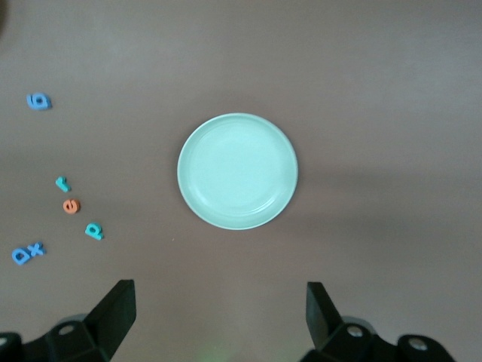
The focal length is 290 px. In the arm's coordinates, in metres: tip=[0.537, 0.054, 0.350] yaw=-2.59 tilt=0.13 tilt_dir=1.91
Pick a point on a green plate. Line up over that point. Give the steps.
Green plate: at (238, 165)
Where the gripper would land: (239, 168)
Gap right in the image ≈ -0.002 m
Gap up in the image ≈ 0.004 m
Image right, in the arm's axes = (cos(yaw), sin(yaw)) = (cos(-2.59), sin(-2.59)) = (-0.852, -0.524)
Image up, in the arm's axes = (-sin(yaw), cos(yaw)) = (0.524, -0.852)
Move = gap right · image right + gap up · image up = -0.002 · (-0.852, -0.524) + 0.004 · (0.524, -0.852) = (0.004, -0.002) m
Target = tip + move = (0.537, 0.054) + (0.004, -0.002) = (0.541, 0.052) m
Distance to move = √(0.004² + (-0.002)²) = 0.004 m
Already lined up (within 0.02 m)? 0.004 < 0.02, so yes
